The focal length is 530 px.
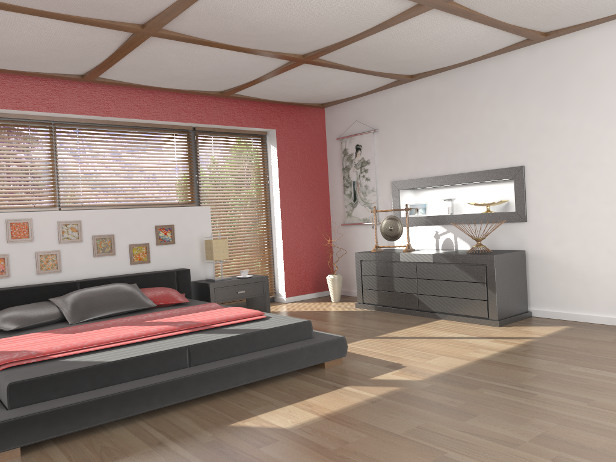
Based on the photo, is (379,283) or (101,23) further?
(379,283)

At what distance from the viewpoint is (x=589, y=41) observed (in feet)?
14.2

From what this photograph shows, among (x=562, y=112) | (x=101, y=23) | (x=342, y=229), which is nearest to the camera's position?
(x=101, y=23)

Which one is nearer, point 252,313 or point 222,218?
point 252,313

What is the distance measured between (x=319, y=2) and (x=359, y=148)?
3.21 m

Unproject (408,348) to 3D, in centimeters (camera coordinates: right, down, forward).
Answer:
(75, 87, 397)

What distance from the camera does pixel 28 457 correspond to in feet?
7.87

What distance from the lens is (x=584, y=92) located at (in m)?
4.39

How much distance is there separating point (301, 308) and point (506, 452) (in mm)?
3932

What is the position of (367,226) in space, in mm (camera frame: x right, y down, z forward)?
(715, -54, 6440)

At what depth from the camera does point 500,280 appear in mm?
4552

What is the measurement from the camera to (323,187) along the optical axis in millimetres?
6884

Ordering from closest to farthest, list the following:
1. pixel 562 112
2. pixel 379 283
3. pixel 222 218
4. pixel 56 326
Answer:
pixel 56 326, pixel 562 112, pixel 379 283, pixel 222 218

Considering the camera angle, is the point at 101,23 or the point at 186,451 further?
the point at 101,23

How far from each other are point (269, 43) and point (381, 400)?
2.69 meters

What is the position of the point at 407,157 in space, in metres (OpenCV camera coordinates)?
(1.10, -0.81, 5.90)

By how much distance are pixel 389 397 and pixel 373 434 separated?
1.64 feet

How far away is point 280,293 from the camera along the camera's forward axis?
21.5 ft

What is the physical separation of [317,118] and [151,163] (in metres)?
2.27

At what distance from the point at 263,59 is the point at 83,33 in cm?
144

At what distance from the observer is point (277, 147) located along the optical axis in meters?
6.43

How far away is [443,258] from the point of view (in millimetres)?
4911

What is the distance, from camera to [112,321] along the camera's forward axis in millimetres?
3817
